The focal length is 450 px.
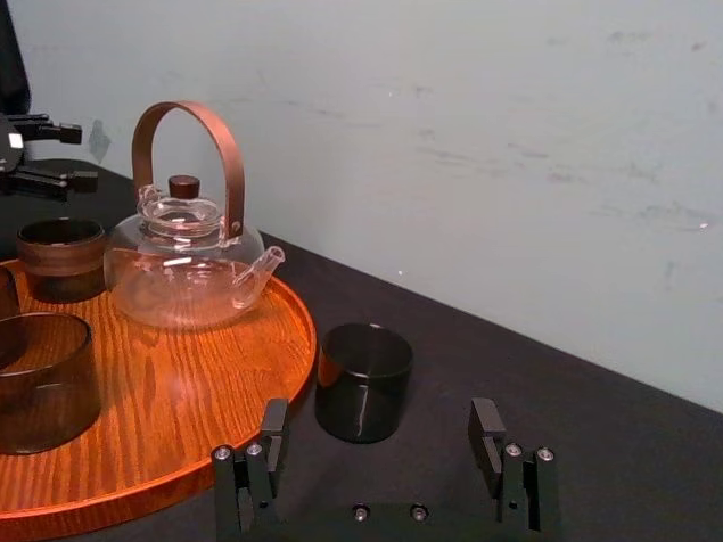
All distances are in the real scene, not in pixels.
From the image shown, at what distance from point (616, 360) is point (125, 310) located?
18.40 inches

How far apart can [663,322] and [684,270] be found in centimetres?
5.3

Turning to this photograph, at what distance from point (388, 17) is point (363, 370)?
368 mm

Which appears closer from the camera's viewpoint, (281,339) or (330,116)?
(281,339)

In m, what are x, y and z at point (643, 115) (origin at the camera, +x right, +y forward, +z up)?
(0.242, 0.381, 0.133)

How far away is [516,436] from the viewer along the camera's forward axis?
0.336 m

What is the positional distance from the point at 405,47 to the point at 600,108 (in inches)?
8.05

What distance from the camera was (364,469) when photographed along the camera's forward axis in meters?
0.292

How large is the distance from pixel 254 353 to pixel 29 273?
0.214m

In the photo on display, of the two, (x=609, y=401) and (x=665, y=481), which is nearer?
(x=665, y=481)

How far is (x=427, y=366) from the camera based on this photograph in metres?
0.406

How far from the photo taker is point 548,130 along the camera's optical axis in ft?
1.389

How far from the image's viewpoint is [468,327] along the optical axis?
0.479 m

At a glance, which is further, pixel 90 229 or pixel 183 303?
pixel 90 229

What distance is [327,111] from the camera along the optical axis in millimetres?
547

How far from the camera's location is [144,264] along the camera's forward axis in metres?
0.372

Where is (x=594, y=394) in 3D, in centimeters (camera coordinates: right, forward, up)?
(21.0, 39.8, -11.1)

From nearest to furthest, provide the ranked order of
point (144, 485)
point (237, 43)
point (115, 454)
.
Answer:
1. point (144, 485)
2. point (115, 454)
3. point (237, 43)

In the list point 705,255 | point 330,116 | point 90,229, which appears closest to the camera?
point 705,255

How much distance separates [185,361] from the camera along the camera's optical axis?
1.185ft

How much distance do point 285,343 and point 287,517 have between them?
170 millimetres

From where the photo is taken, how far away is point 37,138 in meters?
0.437

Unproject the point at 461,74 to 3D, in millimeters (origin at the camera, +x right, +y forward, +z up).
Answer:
(101, 451, 198)
